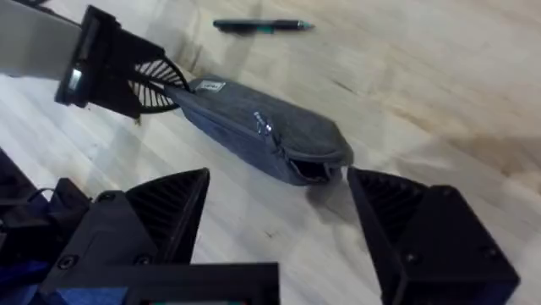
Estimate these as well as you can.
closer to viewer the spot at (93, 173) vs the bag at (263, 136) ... the bag at (263, 136)
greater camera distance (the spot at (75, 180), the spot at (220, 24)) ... the spot at (75, 180)
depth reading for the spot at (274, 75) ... 406 mm
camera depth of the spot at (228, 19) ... 435 mm
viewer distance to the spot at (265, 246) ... 407 mm
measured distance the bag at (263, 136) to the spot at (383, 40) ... 183 mm
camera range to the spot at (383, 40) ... 353 mm
